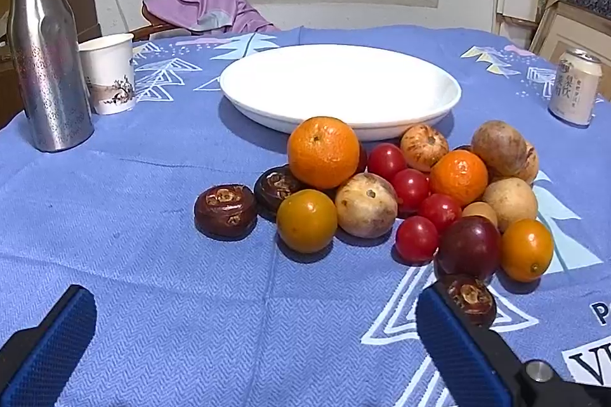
* **distance from the paper cup @ (107, 59) to the orange @ (322, 144) (centimeters):** 28.1
* **width of the dark wrinkled fruit @ (227, 207) in scene (centimeters):** 4.0
* **closer to camera (the dark wrinkled fruit @ (227, 207) vs the white plate @ (379, 90)):** dark wrinkled fruit
* **farther from camera (the orange @ (322, 144) vs the paper cup @ (107, 59)):** paper cup
